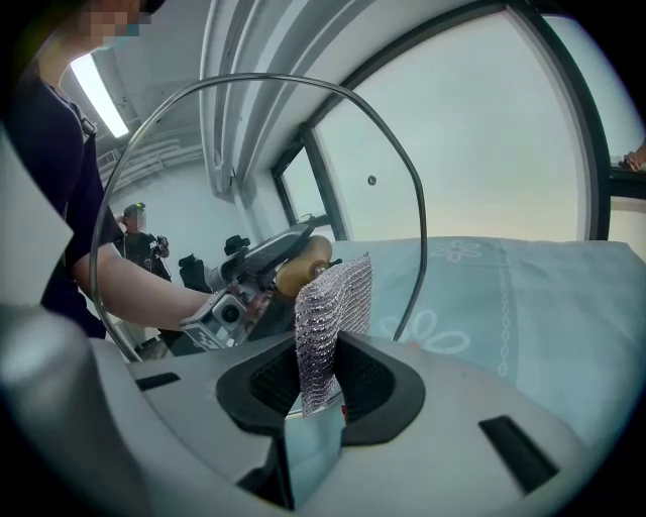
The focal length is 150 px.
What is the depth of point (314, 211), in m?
1.70
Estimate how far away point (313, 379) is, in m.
0.08
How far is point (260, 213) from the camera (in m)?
2.21
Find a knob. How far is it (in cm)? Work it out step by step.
Pixel: (302, 266)
Opposite edges: (278, 290), (329, 242)
Span in pixels = √((329 − 278)² + (290 − 242)²) = 70 px
Physical span ≈ 7.0 cm
Distance from the camera = focal length × physical span / span in pixels = 150 × 7.0 / 70 = 15.0 cm
